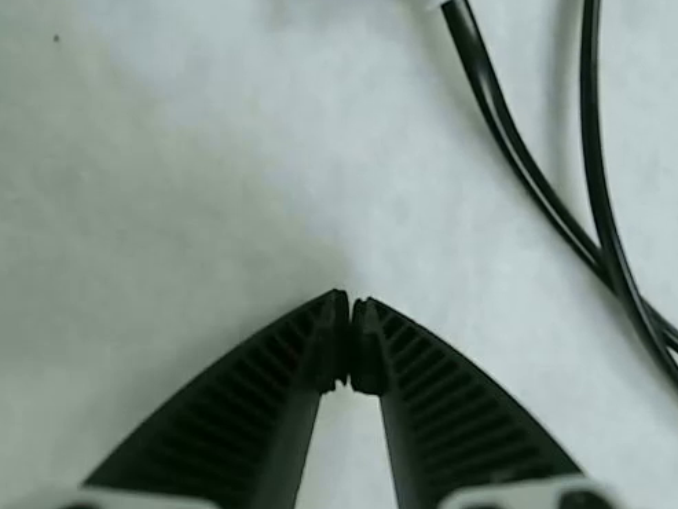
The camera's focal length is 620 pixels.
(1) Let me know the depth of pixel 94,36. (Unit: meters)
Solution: 0.122
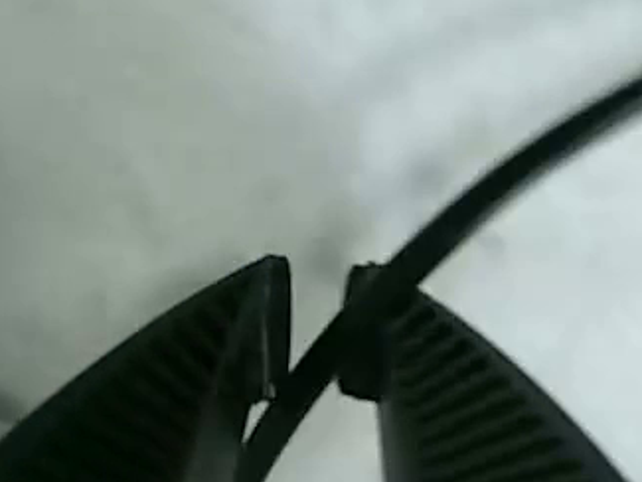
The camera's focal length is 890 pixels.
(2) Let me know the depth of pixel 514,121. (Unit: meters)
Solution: 0.122
